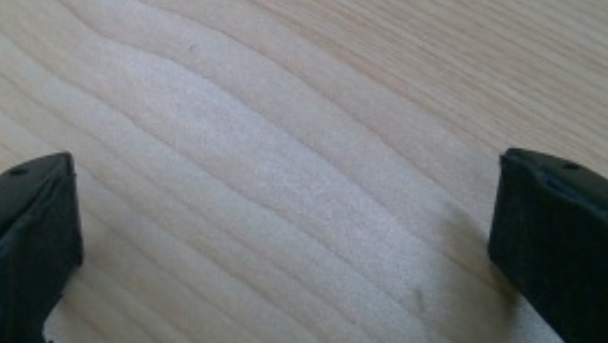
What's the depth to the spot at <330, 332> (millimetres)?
The spot at <330, 332> sits about 97mm away.
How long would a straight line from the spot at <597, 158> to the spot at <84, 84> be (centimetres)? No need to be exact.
12cm
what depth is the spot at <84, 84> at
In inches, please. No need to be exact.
4in from the camera.
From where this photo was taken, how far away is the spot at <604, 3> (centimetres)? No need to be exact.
14cm.
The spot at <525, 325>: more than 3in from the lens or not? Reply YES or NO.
YES
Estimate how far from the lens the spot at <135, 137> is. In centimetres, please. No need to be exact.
Estimated at 11cm.
